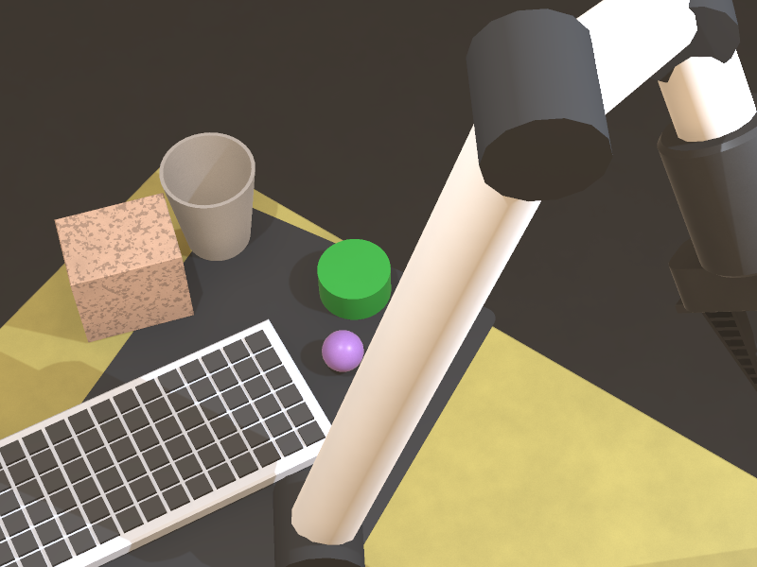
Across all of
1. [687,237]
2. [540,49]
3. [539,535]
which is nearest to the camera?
[540,49]

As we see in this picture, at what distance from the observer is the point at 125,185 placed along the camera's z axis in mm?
2183

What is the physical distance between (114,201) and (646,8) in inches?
58.23

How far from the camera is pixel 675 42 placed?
784mm

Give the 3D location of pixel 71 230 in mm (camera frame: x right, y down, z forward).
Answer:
(-241, -42, 1295)

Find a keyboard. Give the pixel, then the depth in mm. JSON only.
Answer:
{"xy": [156, 453], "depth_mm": 1258}

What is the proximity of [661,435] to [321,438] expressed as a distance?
10.39 inches

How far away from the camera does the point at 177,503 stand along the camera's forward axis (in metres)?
1.234

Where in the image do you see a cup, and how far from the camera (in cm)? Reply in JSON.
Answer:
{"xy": [210, 182], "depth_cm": 137.9}

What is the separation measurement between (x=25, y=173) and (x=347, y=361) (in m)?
1.032

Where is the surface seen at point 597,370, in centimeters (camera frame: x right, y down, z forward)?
(26.7, 10.7, 200.7)

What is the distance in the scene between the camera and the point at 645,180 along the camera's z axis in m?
2.168

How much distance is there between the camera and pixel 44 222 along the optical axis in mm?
2152

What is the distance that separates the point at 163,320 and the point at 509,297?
2.640 feet

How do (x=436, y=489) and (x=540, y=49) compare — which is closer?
(x=540, y=49)

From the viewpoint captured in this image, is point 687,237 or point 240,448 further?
point 687,237

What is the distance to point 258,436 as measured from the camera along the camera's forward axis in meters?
1.264

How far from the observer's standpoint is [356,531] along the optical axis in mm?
1003

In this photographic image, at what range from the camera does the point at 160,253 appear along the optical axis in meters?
1.280
